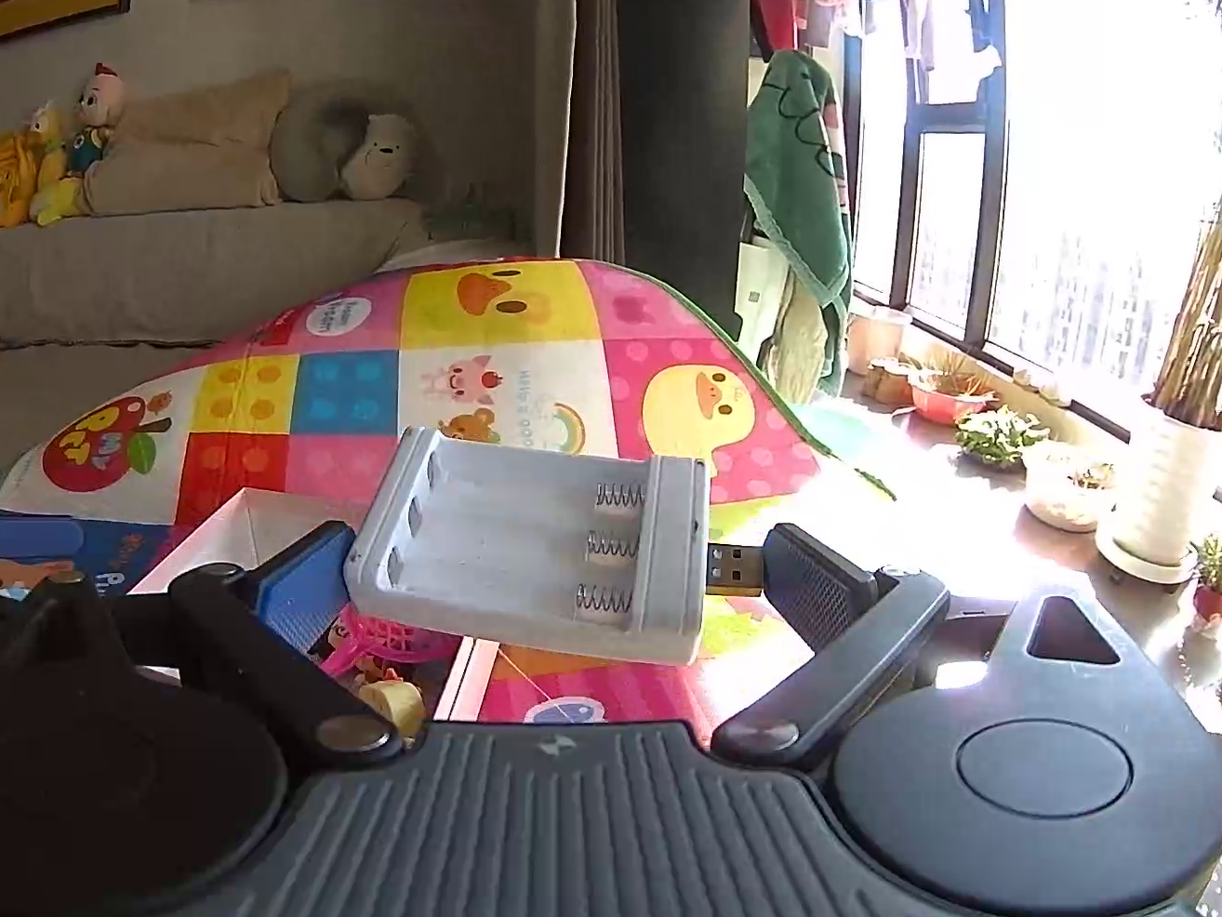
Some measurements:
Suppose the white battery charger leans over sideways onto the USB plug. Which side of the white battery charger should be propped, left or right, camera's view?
right
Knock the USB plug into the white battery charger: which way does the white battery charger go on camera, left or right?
left
